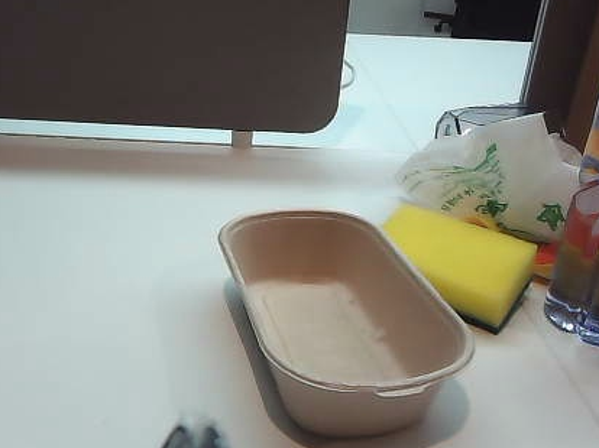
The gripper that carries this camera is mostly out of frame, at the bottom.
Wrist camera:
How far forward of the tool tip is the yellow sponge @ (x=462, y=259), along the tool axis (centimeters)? About 28.7 centimeters
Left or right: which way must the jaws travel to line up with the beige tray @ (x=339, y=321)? Right
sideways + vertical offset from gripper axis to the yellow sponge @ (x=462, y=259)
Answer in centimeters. 14.2 centimeters to the right, 19.0 centimeters down
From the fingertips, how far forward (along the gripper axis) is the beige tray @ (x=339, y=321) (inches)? About 10.0 inches
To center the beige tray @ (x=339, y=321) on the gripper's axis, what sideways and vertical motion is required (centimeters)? 5.9 centimeters to the right, 21.6 centimeters down
